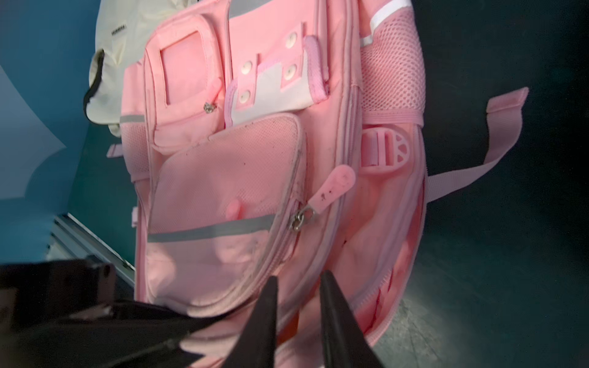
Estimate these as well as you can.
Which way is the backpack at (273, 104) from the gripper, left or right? Left
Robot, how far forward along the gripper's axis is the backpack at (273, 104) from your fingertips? ~0.121m
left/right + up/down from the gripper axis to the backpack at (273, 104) Left: 0.018m, up: 0.063m
